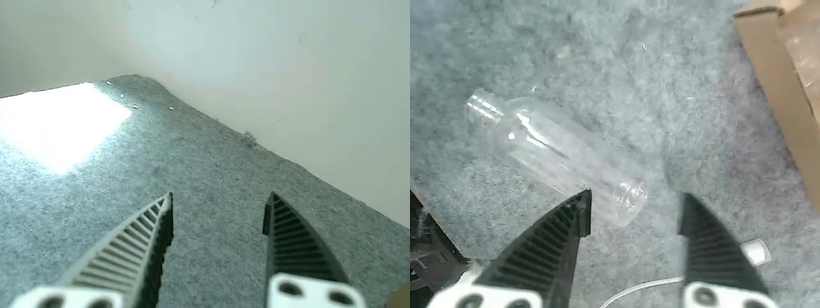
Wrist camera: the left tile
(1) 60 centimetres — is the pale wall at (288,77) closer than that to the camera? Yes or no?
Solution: Yes.
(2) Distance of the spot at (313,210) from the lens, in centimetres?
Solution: About 42.8 centimetres from the camera.
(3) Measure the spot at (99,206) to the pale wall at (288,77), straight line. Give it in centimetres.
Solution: It comes to 35.8 centimetres.
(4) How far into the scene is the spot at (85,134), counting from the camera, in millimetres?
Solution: I'd say 385 millimetres.
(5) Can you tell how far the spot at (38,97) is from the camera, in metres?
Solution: Close to 0.413 metres.
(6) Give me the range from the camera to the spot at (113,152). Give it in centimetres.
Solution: Depth: 37.3 centimetres.
